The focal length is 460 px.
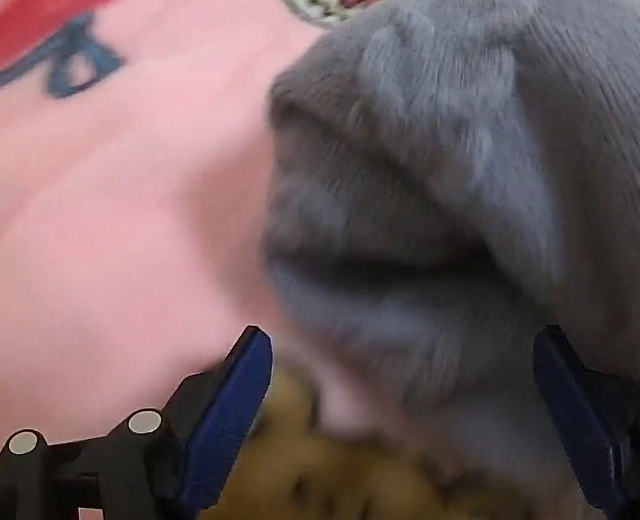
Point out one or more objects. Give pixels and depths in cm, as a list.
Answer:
- blanket (70, 232): 16.3 cm
- sweater (554, 158): 8.2 cm

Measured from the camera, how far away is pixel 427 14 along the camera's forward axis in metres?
0.091

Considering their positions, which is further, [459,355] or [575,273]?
[459,355]

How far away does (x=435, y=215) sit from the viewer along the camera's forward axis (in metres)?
0.099

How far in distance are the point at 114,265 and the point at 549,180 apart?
0.147 metres

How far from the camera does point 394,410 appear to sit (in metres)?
0.145

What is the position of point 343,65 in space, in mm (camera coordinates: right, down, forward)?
(4, -44, 98)

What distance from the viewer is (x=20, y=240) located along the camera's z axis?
0.522ft

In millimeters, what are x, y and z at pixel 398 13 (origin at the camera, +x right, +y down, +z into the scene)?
(17, -58, 94)

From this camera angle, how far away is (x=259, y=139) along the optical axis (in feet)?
0.632

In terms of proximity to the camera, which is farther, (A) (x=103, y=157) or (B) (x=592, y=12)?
(A) (x=103, y=157)

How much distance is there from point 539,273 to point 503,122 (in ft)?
0.108

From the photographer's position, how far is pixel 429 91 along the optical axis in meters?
0.087

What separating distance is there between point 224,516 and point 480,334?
0.093 metres

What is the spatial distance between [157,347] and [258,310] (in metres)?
0.038

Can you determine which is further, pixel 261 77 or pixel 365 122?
pixel 261 77

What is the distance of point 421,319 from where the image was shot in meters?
0.119

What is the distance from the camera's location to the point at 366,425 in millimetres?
141
